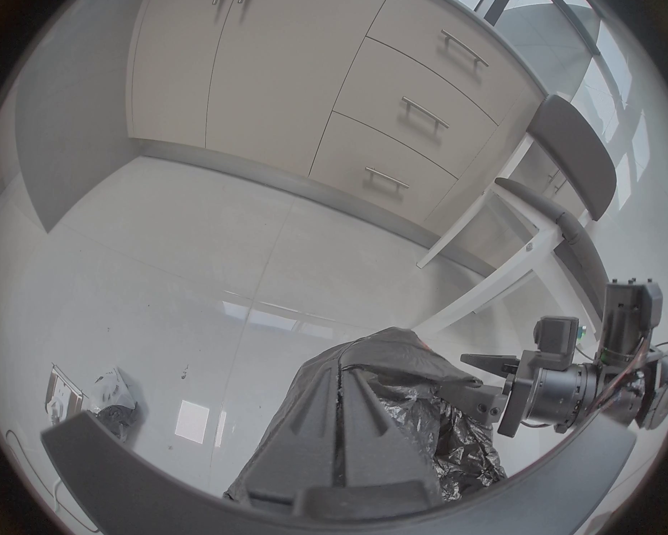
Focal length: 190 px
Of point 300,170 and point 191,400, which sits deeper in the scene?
point 300,170
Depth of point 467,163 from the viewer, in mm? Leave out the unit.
464
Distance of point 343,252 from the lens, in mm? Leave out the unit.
581
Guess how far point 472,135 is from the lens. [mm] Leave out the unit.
397
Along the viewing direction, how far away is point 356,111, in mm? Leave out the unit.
407
